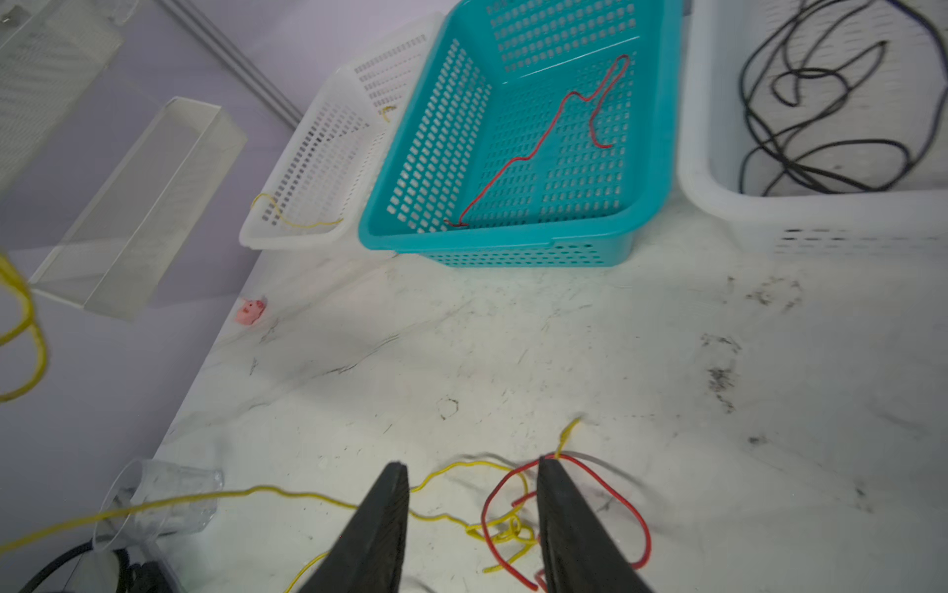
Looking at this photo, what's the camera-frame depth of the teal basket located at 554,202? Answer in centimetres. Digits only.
34.6
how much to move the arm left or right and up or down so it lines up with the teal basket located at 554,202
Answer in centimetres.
right 9.4, up 0.5
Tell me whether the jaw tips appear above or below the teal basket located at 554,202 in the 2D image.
below
